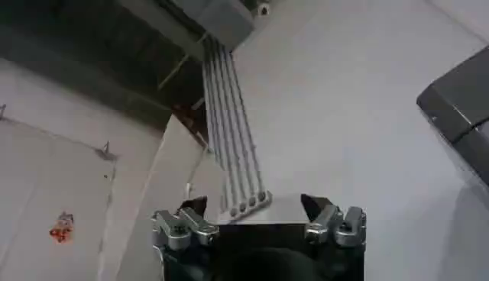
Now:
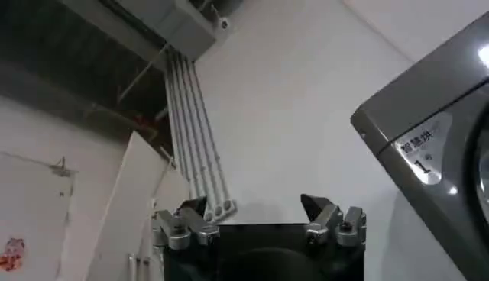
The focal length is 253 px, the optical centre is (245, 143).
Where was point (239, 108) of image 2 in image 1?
[277, 98]
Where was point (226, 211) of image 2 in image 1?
[260, 202]
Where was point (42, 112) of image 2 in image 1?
[90, 99]
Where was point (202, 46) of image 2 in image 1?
[240, 35]
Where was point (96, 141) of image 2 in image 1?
[137, 128]
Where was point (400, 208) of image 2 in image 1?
[464, 208]
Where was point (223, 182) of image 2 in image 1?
[258, 172]
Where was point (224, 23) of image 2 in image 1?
[264, 9]
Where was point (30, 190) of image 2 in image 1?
[79, 171]
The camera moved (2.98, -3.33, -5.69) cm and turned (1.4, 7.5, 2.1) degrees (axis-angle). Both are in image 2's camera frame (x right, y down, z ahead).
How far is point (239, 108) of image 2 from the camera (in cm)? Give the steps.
Match in image 1: (277, 98)
Lens distortion: small
Without the rotation = (277, 98) rotated by (-1.4, -7.5, -2.1) degrees = (242, 104)
Parallax in y = 104 - 108 = -4 px, too small to triangulate
Depth: about 226.8 cm
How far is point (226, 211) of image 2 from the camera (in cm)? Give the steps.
Match in image 1: (260, 202)
Lens distortion: small
Without the rotation = (260, 202) rotated by (-1.4, -7.5, -2.1) degrees = (229, 209)
Parallax in x = 229 - 226 = 3 px, too small to triangulate
Depth: about 186.3 cm
